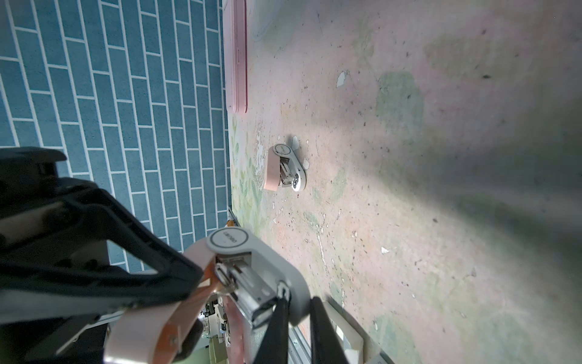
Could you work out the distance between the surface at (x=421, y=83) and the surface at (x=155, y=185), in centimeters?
75.9 centimeters.

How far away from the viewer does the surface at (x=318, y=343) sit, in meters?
0.067 meters.

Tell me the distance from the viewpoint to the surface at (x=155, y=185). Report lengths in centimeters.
66.2 centimeters.

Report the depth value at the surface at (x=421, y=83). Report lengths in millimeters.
119 millimeters.

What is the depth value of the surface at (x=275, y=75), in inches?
11.8 inches.

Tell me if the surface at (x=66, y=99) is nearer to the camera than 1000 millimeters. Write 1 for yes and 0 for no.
1

